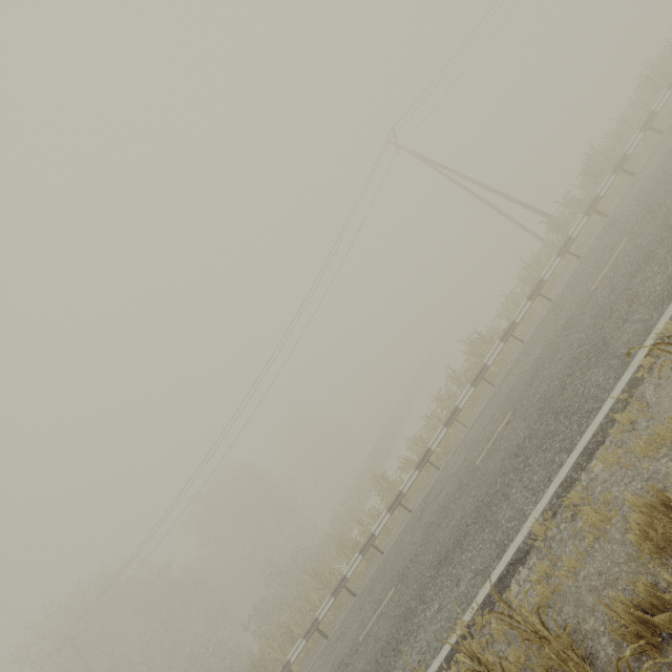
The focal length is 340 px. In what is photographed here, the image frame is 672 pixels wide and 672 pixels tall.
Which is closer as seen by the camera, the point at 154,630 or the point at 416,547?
the point at 416,547

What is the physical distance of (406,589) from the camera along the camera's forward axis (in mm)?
8500

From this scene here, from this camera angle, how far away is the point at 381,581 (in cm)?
1079

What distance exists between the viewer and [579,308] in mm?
9422

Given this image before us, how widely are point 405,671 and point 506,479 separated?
4.15 m

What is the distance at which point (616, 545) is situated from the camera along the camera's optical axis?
13.7 ft

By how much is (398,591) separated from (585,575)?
240 inches

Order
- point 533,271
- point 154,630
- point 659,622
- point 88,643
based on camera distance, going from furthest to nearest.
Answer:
1. point 154,630
2. point 88,643
3. point 533,271
4. point 659,622

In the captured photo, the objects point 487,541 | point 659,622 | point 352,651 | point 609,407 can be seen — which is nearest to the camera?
point 659,622

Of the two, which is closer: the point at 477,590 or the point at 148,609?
the point at 477,590

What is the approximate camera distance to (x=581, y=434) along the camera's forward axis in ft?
19.5

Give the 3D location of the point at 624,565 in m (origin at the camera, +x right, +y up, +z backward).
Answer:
(3.37, -2.68, -3.93)

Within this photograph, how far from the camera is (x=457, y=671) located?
5.39 metres

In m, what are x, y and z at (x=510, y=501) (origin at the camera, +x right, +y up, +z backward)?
(3.46, -3.27, -6.64)

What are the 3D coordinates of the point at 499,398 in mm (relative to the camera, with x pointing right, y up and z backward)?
(5459, -2089, -11234)

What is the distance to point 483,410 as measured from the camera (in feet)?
40.4

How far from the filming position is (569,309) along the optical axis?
1012 centimetres

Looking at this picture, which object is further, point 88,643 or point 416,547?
point 88,643

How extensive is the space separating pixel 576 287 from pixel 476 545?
8593 millimetres

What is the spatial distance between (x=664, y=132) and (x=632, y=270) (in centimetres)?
992

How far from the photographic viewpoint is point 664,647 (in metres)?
3.09
